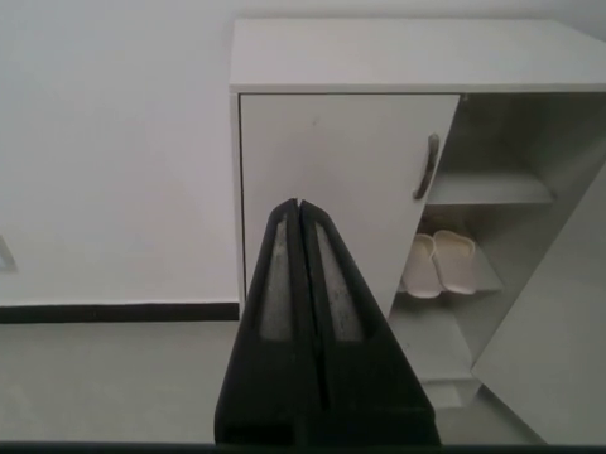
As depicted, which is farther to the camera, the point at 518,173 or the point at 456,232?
the point at 456,232

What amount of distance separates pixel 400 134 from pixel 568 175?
324mm

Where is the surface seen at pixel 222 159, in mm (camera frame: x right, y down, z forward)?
(-151, -126, 764)

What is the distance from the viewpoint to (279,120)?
0.423 m

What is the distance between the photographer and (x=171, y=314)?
3.395 ft

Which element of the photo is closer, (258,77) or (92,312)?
(258,77)

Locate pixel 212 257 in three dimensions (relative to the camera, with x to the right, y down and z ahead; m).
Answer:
(-0.208, 0.071, 0.931)

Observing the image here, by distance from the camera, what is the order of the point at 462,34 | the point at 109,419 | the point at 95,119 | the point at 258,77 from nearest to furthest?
the point at 258,77, the point at 462,34, the point at 95,119, the point at 109,419

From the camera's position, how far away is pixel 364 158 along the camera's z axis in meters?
0.474

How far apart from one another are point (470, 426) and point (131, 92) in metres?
0.974

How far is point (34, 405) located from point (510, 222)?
41.58 inches

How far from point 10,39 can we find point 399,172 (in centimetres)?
60.3

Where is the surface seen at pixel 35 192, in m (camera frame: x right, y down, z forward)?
(-0.524, -0.069, 0.762)

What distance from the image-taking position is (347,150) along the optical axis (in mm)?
464

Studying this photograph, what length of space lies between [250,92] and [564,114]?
1.613 ft

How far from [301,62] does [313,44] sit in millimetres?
62

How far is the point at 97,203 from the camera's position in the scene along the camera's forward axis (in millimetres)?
797

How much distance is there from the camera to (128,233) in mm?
858

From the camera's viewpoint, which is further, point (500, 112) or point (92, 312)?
point (92, 312)

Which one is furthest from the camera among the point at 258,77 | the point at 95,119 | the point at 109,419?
the point at 109,419

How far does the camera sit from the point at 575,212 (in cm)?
60.5

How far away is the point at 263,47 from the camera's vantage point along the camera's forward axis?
47.8 cm

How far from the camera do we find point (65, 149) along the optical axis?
71.3 centimetres
